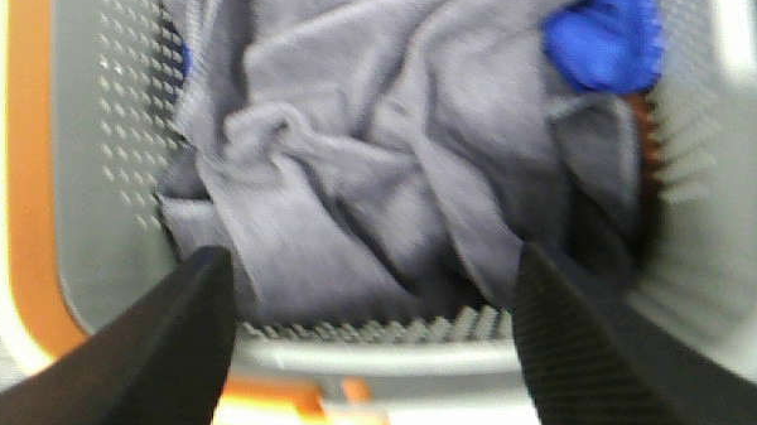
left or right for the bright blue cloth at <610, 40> right
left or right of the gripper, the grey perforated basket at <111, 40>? left
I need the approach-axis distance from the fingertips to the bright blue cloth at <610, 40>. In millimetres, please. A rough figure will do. 172 millimetres
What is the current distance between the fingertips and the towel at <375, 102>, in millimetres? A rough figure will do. 184 millimetres
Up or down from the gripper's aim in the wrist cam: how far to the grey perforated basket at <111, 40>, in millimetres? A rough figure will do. up 7 millimetres
